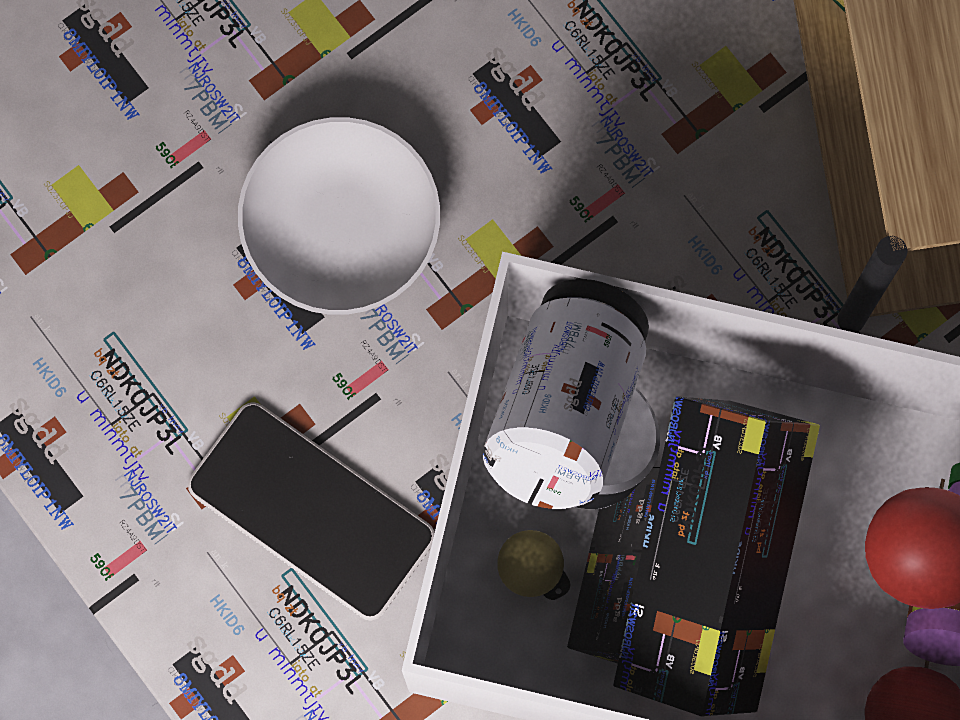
Question: Camera-to-ball seen at [530, 563] range? Use m.
Answer: 1.95 m

Question: The phone seen at [311, 511] is how far from pixel [854, 411]? Use m.
Answer: 0.36 m

Question: Let me know the depth of the phone seen at [311, 511]. Use m.
Answer: 2.00 m

Question: Find the distance between the box seen at [715, 556] and the camera. Use m.
Answer: 1.84 m

